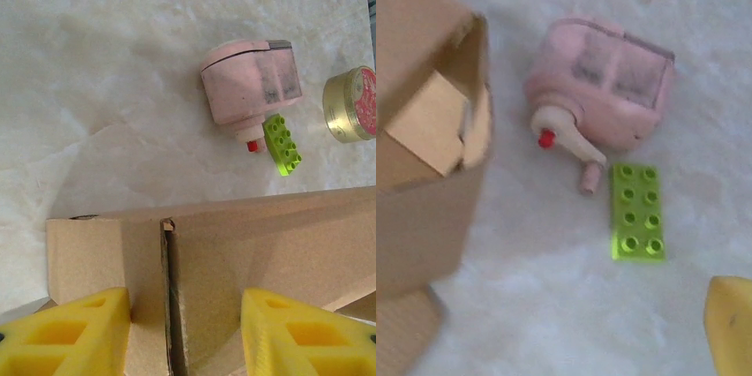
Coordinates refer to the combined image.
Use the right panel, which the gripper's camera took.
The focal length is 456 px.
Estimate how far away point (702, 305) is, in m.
0.281
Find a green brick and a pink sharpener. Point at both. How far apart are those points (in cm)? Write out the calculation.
Green brick: pixel (638, 211), depth ≈ 29.0 cm
Pink sharpener: pixel (602, 84), depth ≈ 27.6 cm
Gap in the image plane ≈ 8.3 cm
Depth gap = 29.0 − 27.6 = 1.4 cm
Distance = √(gap in the image plane² + depth gap²) = √(8.3² + 1.4²) = 8.4 cm
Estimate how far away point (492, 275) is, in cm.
26.4
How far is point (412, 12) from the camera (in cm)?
15.4
